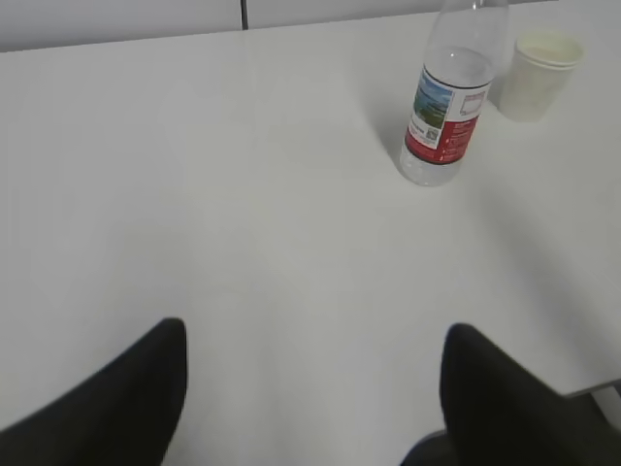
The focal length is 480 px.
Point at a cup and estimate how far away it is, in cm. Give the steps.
Location: (540, 74)
Edges: (512, 59), (560, 91)
Span in the image = sqrt((560 - 512)**2 + (91 - 59)**2) = 58 px
Physical span ~ 6.1 cm
Distance = focal length * physical span / span in the image = 480 * 6.1 / 58 = 50.5 cm
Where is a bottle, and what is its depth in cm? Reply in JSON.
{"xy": [448, 108], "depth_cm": 40.7}
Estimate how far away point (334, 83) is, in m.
0.610
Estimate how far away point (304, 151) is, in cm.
51.7
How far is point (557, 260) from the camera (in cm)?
42.6
